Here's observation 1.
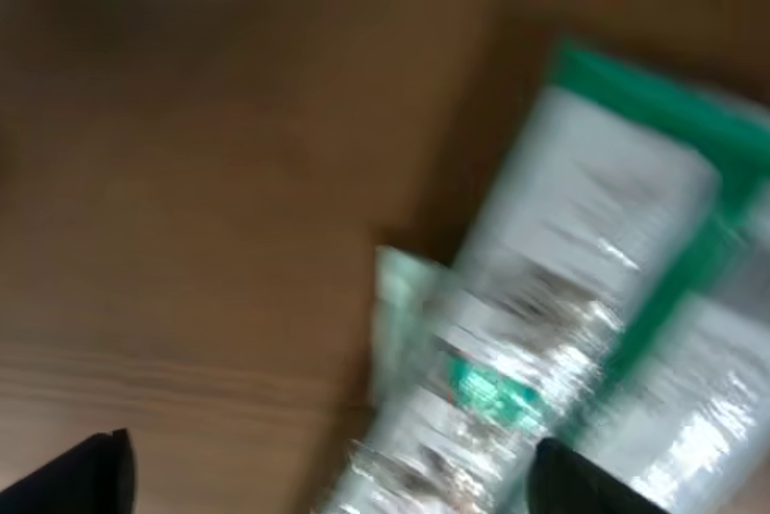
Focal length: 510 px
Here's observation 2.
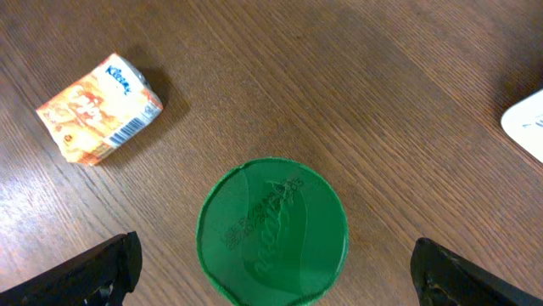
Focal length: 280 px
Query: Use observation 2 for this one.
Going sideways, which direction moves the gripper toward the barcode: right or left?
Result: left
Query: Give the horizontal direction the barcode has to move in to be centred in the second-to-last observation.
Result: left
